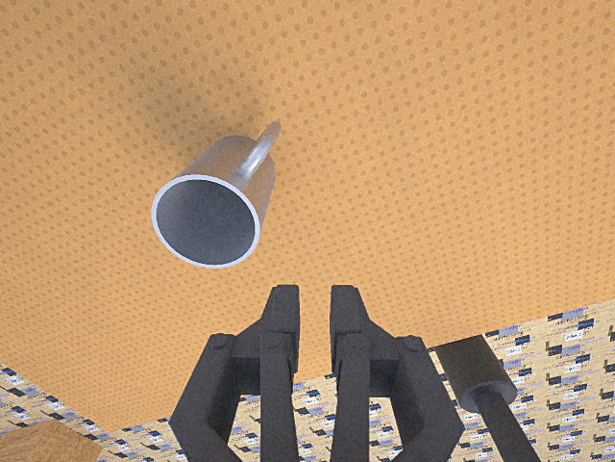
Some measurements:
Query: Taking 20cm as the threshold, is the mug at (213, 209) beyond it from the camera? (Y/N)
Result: Y
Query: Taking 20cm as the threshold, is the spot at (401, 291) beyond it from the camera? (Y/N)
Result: Y
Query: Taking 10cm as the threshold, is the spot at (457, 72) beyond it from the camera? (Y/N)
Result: Y
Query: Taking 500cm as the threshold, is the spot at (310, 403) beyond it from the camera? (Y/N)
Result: N
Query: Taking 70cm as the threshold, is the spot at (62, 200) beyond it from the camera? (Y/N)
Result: N
